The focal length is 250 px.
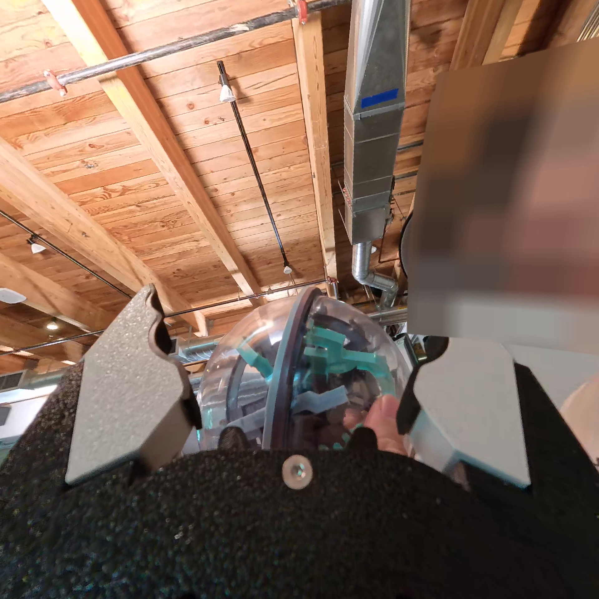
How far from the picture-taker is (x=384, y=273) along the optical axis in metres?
4.472

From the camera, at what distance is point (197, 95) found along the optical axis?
1.948 metres

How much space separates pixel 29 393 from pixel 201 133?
5171mm

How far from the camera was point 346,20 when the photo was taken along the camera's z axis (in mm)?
1738

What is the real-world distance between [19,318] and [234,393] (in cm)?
568.6

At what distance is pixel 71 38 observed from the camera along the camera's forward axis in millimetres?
1353

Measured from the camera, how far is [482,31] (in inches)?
66.83

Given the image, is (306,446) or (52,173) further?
(52,173)

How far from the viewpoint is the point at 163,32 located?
1648mm

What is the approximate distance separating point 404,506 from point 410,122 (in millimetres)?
3085

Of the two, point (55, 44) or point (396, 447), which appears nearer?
point (396, 447)

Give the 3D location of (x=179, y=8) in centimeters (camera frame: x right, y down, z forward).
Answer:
(-75.1, -181.9, 157.3)

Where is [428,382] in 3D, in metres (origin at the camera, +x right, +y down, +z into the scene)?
(0.037, 0.024, 0.073)

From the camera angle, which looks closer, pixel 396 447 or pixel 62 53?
pixel 396 447

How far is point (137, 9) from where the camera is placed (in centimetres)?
154.7

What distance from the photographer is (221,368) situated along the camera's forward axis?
0.497ft

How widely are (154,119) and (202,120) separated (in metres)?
0.395
